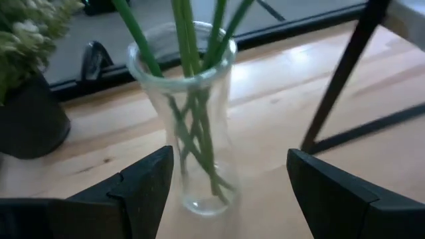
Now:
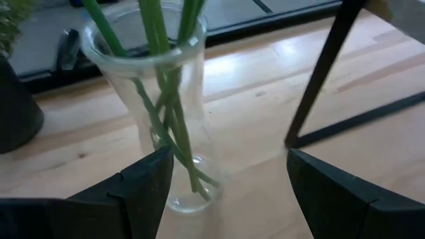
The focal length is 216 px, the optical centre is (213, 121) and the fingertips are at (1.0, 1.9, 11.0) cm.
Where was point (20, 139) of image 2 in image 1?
[51, 144]
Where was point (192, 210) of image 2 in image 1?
[211, 213]
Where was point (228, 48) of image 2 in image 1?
[242, 55]
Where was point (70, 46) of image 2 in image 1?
[93, 58]
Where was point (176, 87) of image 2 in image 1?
[204, 102]
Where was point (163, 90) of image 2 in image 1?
[193, 104]
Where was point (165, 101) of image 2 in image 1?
[193, 114]
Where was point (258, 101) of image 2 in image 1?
[273, 107]
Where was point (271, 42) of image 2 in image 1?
[284, 49]
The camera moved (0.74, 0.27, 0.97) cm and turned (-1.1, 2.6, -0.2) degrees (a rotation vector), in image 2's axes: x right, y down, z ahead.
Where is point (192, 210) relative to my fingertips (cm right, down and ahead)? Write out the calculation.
Same point in image 1: (211, 213)
Lens distortion: small
With the camera's turn undone = (211, 213) rotated by (1.1, -2.6, 0.2) degrees = (201, 208)
Parallax in x = 201 - 192 = 9 px, too small to triangulate
Estimated depth ≈ 17.5 cm
Right of the camera = (x - centre x) · depth / focal length = (192 - 213) · 17.5 / 216 = -1.7 cm
Down from the camera = (y - centre y) · depth / focal length = (210 - 121) · 17.5 / 216 = 7.2 cm
Offset = (right, down, depth) - fingertips = (-1.7, 7.2, 17.5) - (1.0, 1.9, 11.0) = (-2.7, 5.3, 6.5) cm
Between the fingers? no
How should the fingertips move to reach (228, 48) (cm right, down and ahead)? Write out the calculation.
Same point in image 1: (242, 55)
Lens distortion: small
With the camera's turn undone = (242, 55) rotated by (1.1, -2.6, 0.2) degrees = (232, 51)
Parallax in x = 232 - 228 = 4 px, too small to triangulate
Estimated depth ≈ 30.6 cm
Right of the camera = (x - centre x) · depth / focal length = (228 - 213) · 30.6 / 216 = 2.1 cm
Down from the camera = (y - centre y) · depth / focal length = (48 - 121) · 30.6 / 216 = -10.3 cm
Offset = (right, down, depth) - fingertips = (2.1, -10.3, 30.6) - (1.0, 1.9, 11.0) = (1.1, -12.2, 19.6) cm
Between the fingers? no
